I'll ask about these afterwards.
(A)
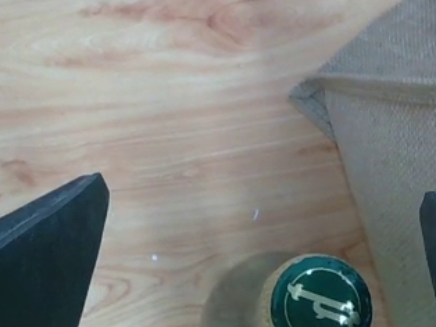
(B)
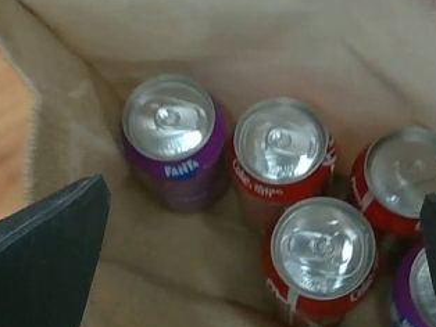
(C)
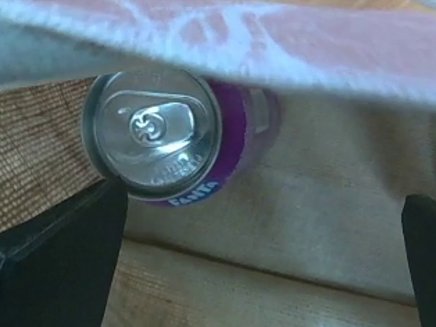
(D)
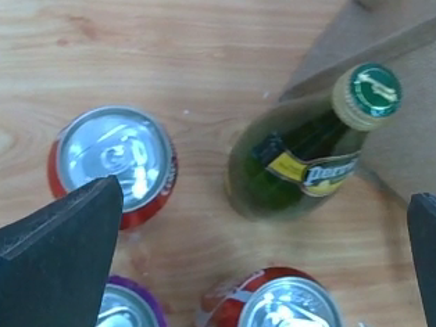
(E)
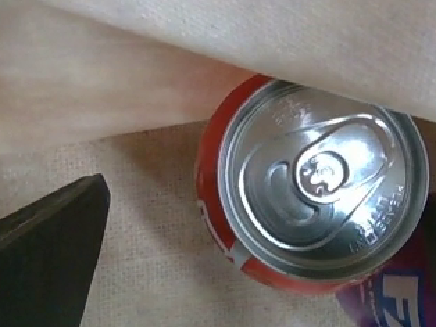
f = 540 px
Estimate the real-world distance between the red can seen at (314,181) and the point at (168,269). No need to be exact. ~12 cm.
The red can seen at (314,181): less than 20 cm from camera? Yes.
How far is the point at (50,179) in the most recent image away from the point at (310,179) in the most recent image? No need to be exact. ~14 cm.
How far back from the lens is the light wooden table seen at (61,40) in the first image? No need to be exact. ~37 cm.
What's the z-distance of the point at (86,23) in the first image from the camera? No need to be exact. ~37 cm.
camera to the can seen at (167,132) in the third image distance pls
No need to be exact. ~20 cm.
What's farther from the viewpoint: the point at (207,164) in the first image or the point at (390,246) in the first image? The point at (207,164) in the first image.
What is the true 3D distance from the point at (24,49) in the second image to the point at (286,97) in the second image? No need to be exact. ~15 cm.
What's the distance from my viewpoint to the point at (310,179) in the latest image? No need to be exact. ~13 cm.
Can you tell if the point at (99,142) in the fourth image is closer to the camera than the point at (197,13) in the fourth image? Yes.
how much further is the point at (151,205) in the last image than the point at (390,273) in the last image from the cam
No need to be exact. ~7 cm.
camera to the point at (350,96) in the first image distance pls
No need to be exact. ~30 cm.
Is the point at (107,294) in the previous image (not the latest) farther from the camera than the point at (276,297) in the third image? No.
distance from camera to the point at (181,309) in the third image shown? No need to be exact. ~31 cm.
